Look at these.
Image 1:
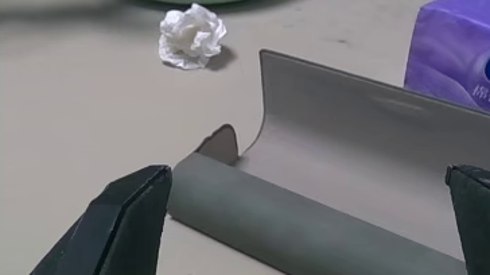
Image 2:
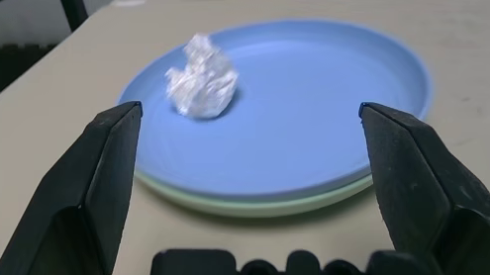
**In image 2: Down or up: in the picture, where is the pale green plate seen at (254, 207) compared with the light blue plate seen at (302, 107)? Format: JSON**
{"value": "down"}

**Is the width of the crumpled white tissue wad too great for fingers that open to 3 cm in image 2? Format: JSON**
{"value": true}

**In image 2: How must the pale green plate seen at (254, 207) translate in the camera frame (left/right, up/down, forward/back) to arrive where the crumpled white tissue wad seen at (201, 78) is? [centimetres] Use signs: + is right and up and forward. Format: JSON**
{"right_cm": -2.9, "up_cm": 6.1, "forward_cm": 8.2}

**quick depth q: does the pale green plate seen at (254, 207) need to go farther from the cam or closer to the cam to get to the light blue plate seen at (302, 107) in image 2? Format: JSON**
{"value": "farther"}

